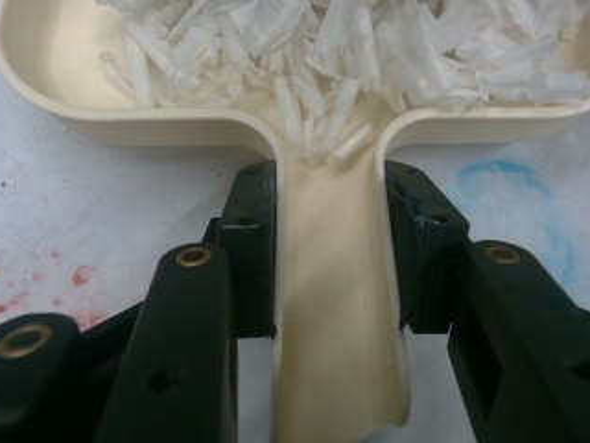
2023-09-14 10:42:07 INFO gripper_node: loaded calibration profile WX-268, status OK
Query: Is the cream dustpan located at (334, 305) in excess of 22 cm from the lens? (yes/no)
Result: no
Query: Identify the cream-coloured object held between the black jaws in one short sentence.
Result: It is a dustpan or a similar scoop with a channel-like handle.
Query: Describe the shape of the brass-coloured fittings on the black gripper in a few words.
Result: Round rings
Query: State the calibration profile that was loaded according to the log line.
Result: WX-268
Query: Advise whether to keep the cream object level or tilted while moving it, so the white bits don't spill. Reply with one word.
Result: Level
